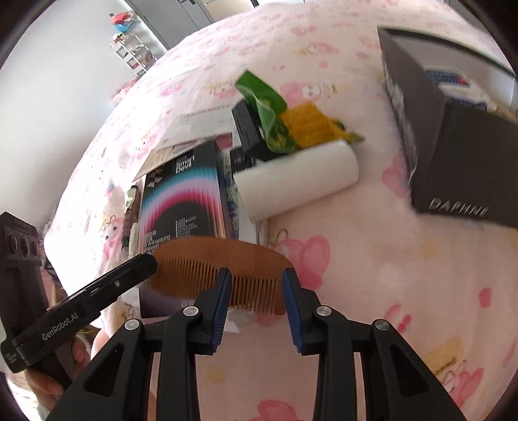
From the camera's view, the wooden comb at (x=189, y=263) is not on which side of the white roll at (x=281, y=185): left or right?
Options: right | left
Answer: right
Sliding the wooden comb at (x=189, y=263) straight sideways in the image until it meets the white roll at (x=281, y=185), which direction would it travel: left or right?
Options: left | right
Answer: right
